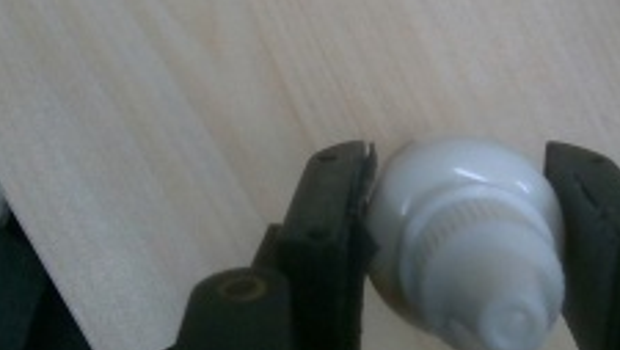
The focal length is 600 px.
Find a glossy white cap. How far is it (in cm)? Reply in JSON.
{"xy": [467, 243], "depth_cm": 7.5}
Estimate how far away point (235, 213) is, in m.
0.150
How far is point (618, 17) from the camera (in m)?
0.156
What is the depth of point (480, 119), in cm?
15.4
